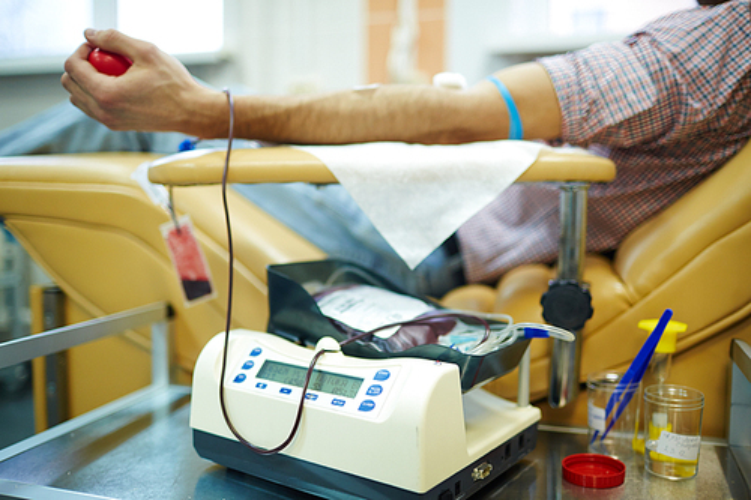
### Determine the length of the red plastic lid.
roughly 59 mm

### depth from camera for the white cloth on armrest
roughly 751 mm

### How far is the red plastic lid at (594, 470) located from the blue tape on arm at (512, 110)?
roughly 376 mm

